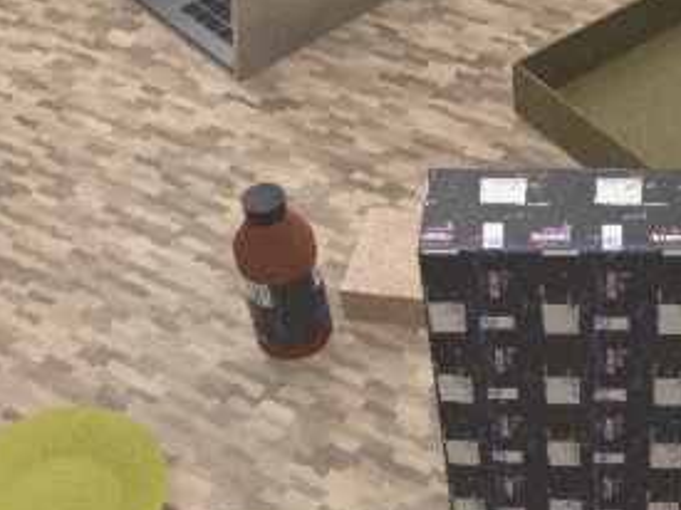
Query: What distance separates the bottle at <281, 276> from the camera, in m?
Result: approx. 0.929 metres
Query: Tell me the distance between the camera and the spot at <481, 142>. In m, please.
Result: approx. 1.135 metres
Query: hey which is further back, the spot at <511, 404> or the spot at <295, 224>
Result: the spot at <295, 224>
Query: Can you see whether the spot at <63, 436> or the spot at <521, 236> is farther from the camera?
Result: the spot at <63, 436>
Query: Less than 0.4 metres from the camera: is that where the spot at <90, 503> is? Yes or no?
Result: no
